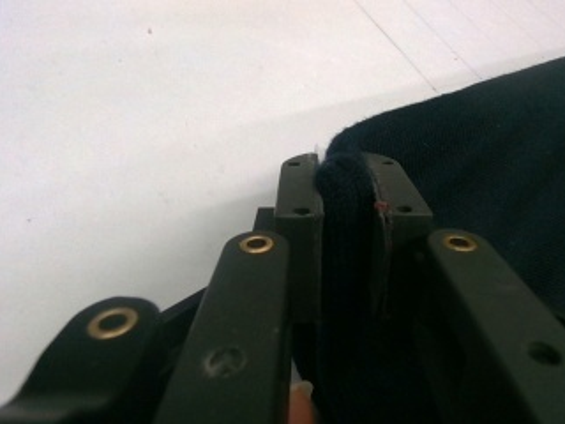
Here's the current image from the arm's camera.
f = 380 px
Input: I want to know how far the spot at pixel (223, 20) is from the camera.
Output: 17.9 cm
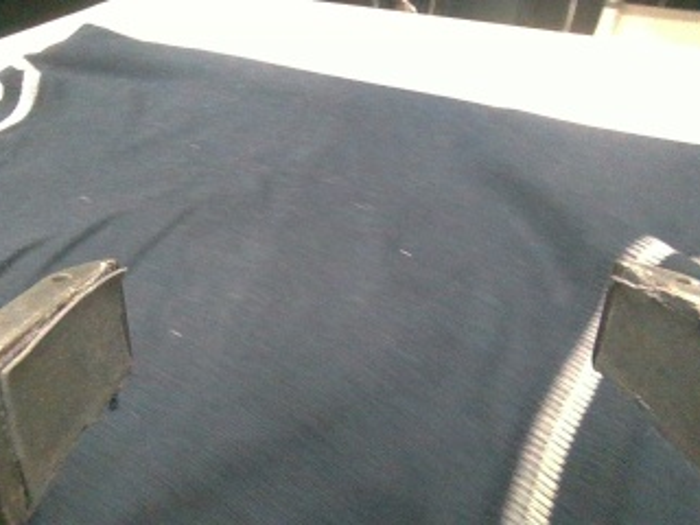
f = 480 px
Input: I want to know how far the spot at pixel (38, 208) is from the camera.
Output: 23.5 cm
